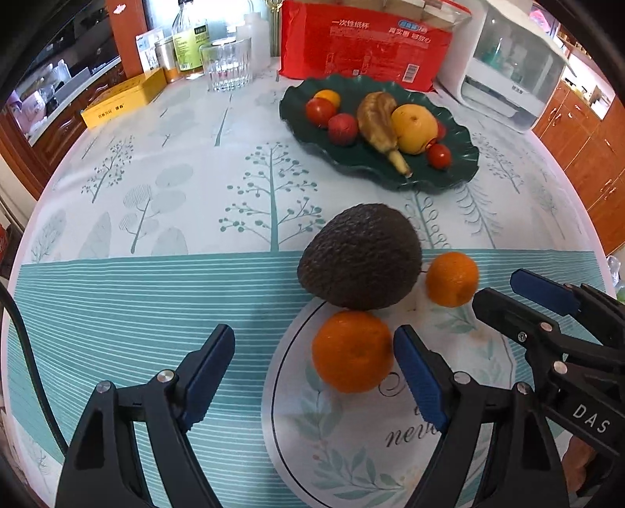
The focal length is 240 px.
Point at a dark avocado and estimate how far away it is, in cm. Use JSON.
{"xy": [363, 262], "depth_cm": 11.6}
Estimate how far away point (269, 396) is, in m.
0.130
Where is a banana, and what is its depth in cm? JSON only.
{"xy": [374, 111], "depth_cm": 18.5}
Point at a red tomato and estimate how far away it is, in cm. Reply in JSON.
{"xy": [320, 110], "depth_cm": 21.1}
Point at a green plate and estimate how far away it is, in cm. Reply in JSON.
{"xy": [359, 157], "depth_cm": 20.7}
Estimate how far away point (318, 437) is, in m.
0.120
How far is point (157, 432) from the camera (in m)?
0.045
